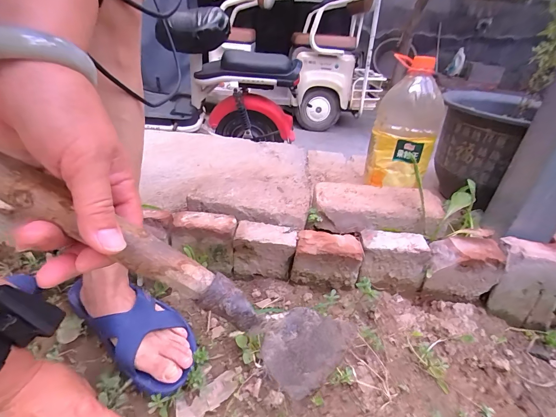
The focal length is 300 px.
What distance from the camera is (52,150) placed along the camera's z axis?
16.1 cm

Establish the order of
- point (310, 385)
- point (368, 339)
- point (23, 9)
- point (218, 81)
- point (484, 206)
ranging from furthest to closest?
point (218, 81) → point (484, 206) → point (368, 339) → point (310, 385) → point (23, 9)

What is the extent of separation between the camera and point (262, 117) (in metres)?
1.499

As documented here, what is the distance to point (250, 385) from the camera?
43.5cm

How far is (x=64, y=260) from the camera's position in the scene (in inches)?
7.47

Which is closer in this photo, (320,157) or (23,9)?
(23,9)

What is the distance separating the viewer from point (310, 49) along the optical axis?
2164 mm

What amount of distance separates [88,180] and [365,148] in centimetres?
221.3

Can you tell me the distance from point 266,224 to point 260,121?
1.053m

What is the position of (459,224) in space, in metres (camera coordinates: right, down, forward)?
(0.364, 0.033, 0.601)

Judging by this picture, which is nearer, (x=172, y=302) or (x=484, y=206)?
(x=172, y=302)

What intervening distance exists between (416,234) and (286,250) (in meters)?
0.231

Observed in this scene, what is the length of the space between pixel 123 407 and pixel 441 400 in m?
0.419

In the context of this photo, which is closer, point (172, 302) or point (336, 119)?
point (172, 302)

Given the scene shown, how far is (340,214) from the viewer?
543 mm

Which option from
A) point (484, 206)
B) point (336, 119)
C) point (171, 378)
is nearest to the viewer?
point (171, 378)

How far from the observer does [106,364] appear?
460 millimetres

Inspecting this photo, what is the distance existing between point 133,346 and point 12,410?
0.127m

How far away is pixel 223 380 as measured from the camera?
434 millimetres

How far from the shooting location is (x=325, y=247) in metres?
0.504

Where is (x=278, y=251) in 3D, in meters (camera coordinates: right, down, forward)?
(0.002, 0.076, 0.524)

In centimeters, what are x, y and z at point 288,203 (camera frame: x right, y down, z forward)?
(2.1, -1.1, 59.3)

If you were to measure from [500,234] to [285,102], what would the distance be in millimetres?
2090
